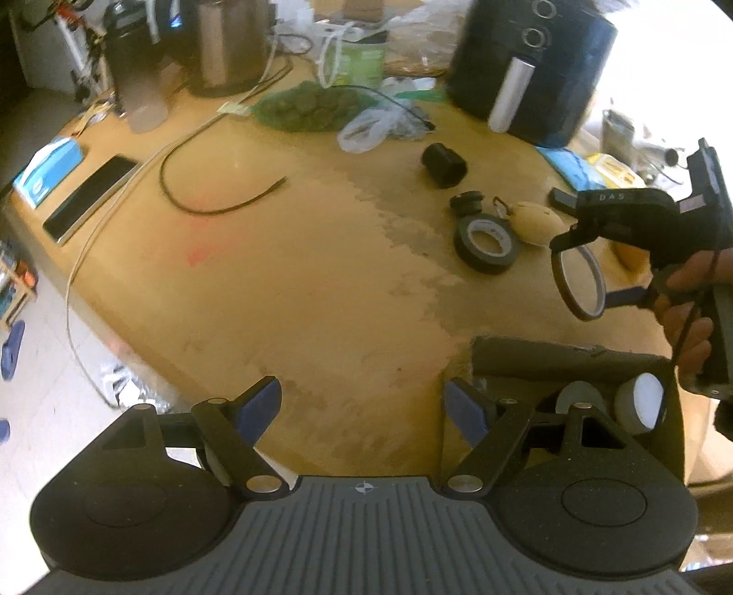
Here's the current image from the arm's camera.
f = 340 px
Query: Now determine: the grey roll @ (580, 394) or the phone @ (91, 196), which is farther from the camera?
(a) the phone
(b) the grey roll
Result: (a)
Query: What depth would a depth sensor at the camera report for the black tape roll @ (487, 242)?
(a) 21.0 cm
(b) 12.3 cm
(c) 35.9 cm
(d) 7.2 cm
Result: (c)
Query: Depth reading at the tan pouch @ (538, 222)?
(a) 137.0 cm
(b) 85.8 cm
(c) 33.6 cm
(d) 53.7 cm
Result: (c)
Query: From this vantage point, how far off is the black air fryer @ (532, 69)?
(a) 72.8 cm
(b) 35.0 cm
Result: (b)
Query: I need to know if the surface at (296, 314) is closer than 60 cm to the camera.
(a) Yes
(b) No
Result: (a)
